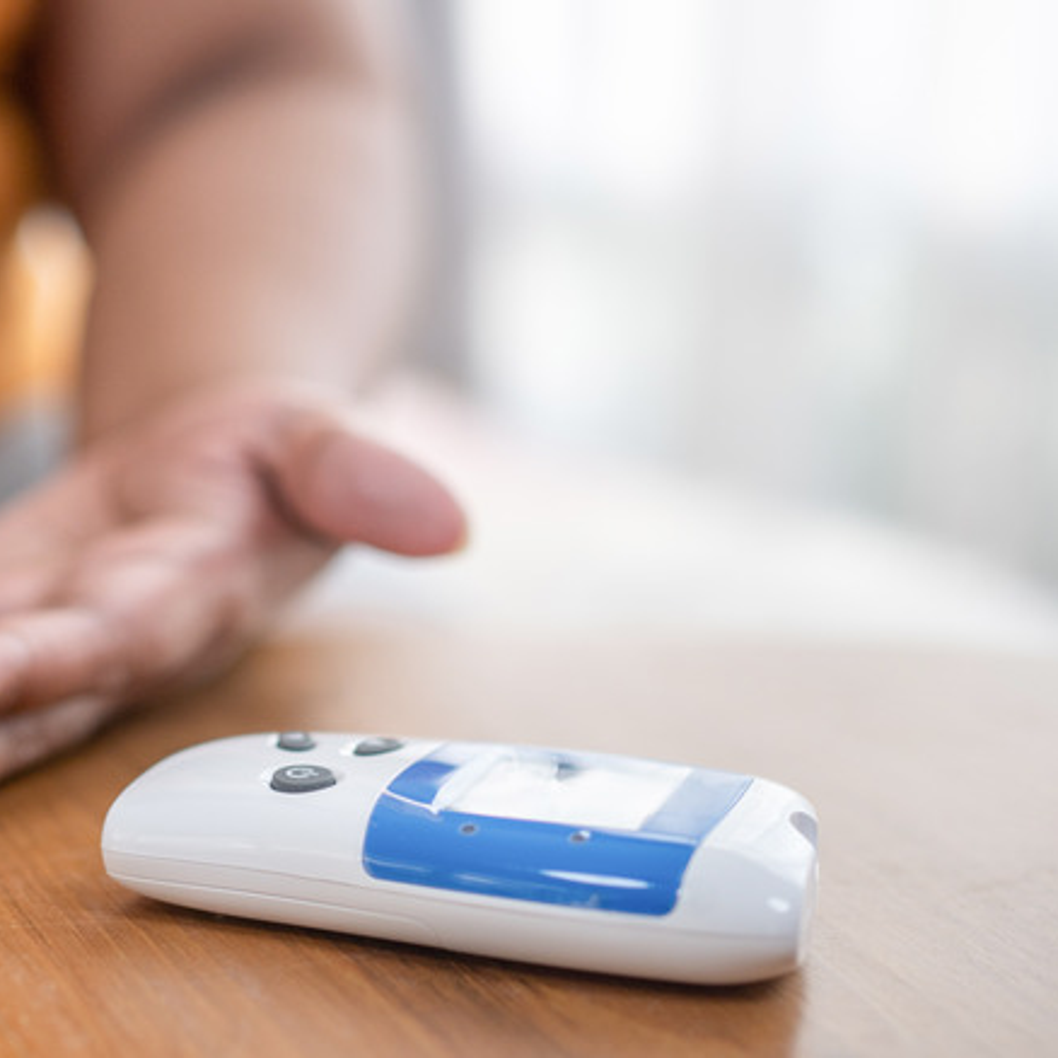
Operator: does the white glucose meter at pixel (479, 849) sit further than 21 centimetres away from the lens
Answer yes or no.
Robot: yes
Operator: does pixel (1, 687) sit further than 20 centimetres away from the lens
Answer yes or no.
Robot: yes
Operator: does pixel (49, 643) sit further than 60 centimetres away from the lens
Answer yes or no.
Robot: no
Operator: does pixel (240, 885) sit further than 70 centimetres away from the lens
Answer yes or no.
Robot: no
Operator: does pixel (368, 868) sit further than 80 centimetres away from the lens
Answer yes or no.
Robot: no
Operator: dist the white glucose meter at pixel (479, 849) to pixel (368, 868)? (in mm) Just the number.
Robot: 17
